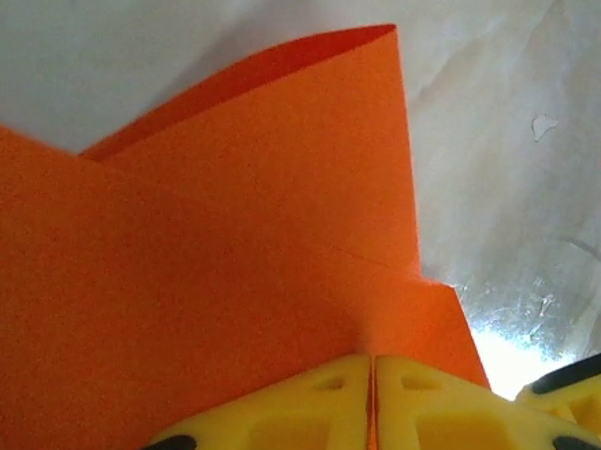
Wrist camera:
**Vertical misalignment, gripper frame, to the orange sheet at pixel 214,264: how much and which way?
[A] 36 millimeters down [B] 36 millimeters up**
B

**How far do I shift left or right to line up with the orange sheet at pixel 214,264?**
18 millimeters to the left

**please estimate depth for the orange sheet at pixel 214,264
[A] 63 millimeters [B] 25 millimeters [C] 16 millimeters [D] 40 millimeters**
A

